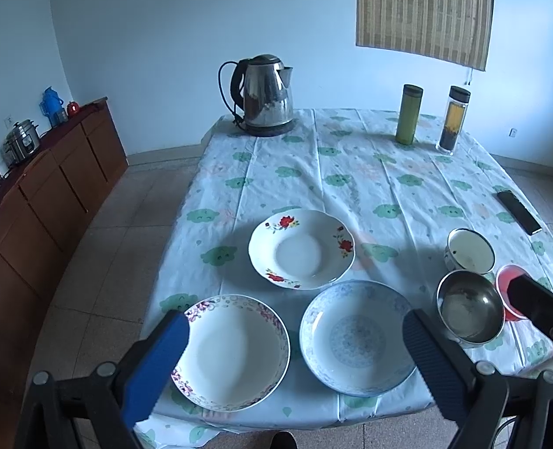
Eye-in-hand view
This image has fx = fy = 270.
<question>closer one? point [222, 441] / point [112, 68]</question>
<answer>point [222, 441]</answer>
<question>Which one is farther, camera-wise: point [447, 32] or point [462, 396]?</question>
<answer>point [447, 32]</answer>
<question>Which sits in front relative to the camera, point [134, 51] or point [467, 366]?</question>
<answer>point [467, 366]</answer>
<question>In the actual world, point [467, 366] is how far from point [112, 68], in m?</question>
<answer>2.67</answer>
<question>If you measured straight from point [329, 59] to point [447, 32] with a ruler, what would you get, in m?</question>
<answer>1.02</answer>
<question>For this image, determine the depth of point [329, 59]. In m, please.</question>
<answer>1.71</answer>
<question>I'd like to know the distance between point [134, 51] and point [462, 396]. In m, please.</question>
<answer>2.52</answer>
